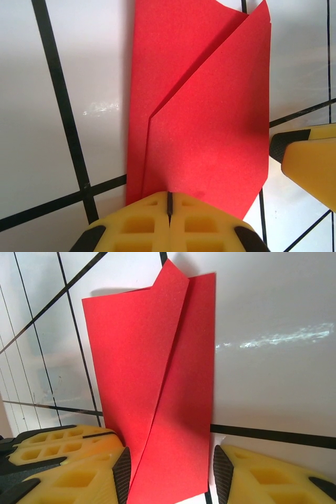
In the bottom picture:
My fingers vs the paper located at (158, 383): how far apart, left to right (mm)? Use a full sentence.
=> The TCP must translate sideways to align with the paper located at (158, 383), by 7 millimeters left.
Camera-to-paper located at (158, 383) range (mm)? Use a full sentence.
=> Seen from the camera, the paper located at (158, 383) lies at a depth of 107 millimeters.
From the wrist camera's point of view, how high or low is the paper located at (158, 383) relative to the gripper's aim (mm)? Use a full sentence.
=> Viewed through the wrist-mounted camera, the paper located at (158, 383) is displaced vertically from the gripper's boresight by 23 millimeters up.
